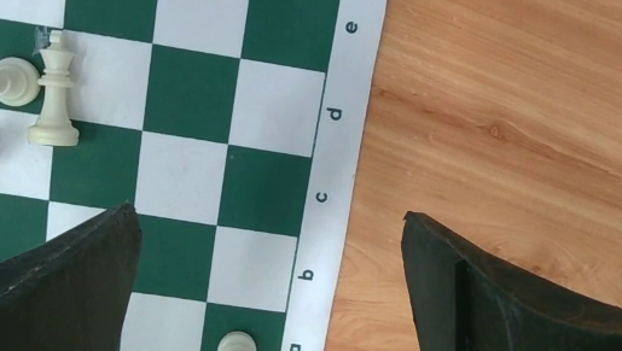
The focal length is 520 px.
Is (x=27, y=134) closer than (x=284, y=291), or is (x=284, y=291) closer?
(x=27, y=134)

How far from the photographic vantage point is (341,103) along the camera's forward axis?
22.3cm

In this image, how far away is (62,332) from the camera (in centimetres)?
9.6

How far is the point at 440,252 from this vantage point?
4.33 inches

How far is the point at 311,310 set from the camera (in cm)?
24.3

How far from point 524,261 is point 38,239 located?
224mm

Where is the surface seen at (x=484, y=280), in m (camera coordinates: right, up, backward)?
(0.029, -0.018, -0.090)

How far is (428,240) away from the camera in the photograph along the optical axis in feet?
0.388

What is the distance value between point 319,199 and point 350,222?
18 mm

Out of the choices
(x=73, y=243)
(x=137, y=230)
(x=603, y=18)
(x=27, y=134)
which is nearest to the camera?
(x=73, y=243)

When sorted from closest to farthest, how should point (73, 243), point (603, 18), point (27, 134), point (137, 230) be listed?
point (73, 243), point (137, 230), point (27, 134), point (603, 18)

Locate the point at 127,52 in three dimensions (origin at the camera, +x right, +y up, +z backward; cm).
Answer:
(-7.7, 5.1, -21.1)

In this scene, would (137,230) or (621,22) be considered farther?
(621,22)

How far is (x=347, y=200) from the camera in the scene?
23.3 centimetres

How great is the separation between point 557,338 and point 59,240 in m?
0.100

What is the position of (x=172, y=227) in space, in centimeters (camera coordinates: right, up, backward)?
(-6.2, -2.3, -22.9)

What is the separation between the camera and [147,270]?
23.2cm

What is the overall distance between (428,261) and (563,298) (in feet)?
0.125

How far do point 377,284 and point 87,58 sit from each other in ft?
0.534

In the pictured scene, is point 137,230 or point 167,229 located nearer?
point 137,230

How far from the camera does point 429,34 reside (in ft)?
0.730

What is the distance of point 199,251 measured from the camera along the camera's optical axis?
9.15 inches

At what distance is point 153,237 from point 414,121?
0.415 ft
